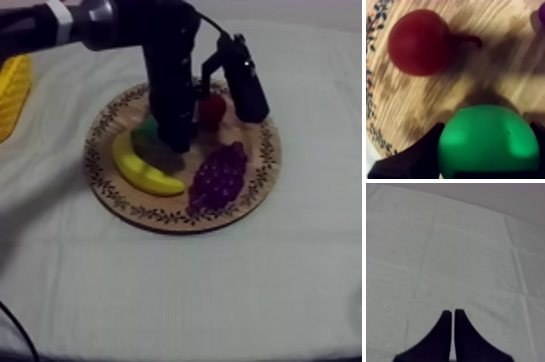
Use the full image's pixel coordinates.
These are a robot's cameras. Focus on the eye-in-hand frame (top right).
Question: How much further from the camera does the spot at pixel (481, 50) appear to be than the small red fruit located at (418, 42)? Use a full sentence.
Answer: The spot at pixel (481, 50) is more remote from the camera than the small red fruit located at (418, 42) by 3.3 centimeters.

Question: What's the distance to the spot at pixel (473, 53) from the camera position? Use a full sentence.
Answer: Relative to the camera, the spot at pixel (473, 53) sits at a depth of 15.4 centimeters.

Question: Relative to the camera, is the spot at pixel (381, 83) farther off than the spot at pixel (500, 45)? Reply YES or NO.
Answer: YES

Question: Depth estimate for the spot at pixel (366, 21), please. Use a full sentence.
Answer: The camera is separated from the spot at pixel (366, 21) by 16.2 centimeters.

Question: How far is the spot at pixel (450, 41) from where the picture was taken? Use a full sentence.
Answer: Looking through the camera, the spot at pixel (450, 41) is about 13.7 centimeters away.

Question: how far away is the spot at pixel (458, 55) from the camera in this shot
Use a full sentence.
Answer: The spot at pixel (458, 55) lies at roughly 15.9 centimeters from the camera.

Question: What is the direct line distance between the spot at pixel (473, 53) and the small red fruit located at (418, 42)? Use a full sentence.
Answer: From the spot at pixel (473, 53) to the small red fruit located at (418, 42) it is 5.4 centimeters.

